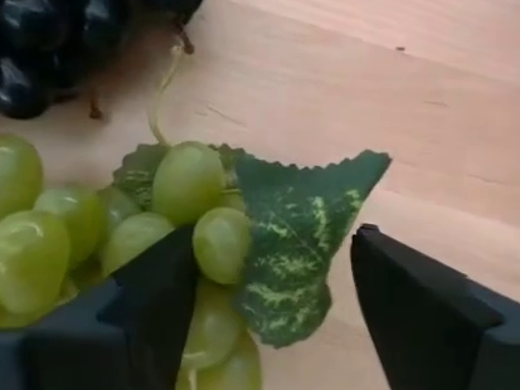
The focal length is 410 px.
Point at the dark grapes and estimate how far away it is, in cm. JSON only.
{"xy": [4, 20], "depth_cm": 10.3}
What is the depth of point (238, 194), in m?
0.115
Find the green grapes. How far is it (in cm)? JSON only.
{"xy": [40, 240], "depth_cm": 9.4}
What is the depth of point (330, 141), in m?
0.141
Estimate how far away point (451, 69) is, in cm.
14.4
